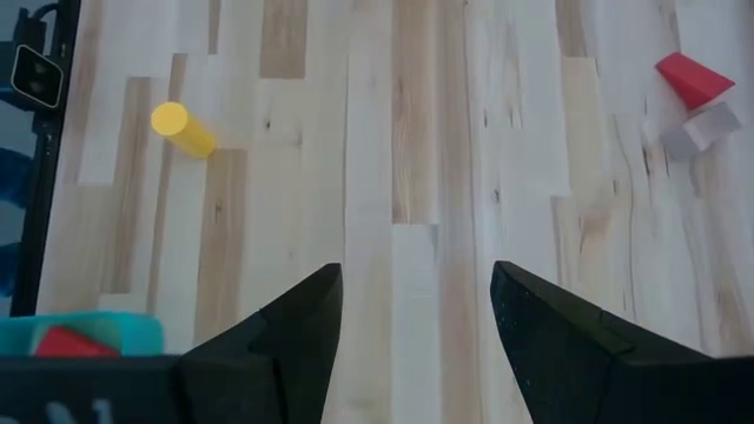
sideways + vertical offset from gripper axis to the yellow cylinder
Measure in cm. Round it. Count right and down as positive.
[-18, -2]
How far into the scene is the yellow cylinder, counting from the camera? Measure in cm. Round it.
31
